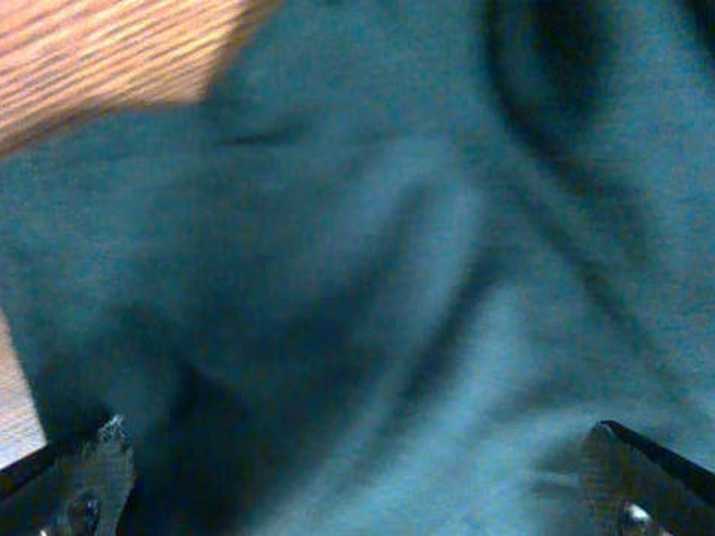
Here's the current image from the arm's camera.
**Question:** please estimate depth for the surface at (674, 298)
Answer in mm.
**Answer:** 139 millimetres

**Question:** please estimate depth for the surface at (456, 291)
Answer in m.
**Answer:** 0.126 metres

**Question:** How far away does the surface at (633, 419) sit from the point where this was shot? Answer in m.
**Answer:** 0.147 metres

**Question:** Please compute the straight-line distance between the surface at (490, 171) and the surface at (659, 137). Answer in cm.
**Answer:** 4.7 centimetres

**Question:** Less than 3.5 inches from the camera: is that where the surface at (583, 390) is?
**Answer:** No

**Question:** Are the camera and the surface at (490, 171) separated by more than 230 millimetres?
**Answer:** No

